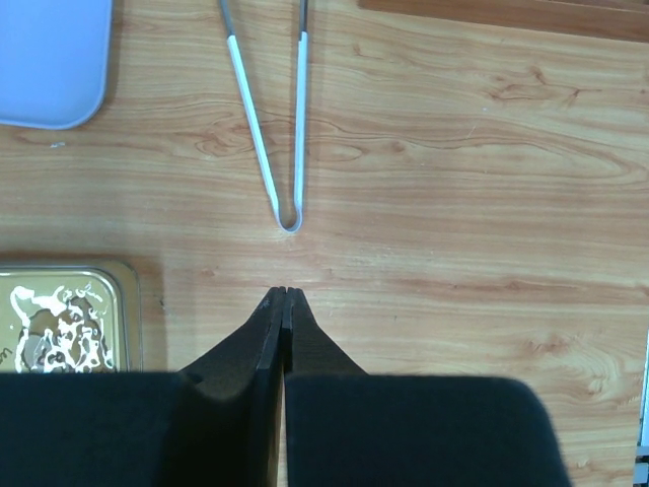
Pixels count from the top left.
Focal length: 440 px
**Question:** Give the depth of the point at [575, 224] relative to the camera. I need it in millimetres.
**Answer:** 398 mm

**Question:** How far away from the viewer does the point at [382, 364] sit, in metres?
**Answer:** 0.372 m

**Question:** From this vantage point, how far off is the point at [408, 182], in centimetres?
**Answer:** 36.3 cm

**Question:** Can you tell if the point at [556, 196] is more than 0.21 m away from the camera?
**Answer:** yes

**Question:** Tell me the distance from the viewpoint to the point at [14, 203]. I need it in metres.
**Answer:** 0.303 m

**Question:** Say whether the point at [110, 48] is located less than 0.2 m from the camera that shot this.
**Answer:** no

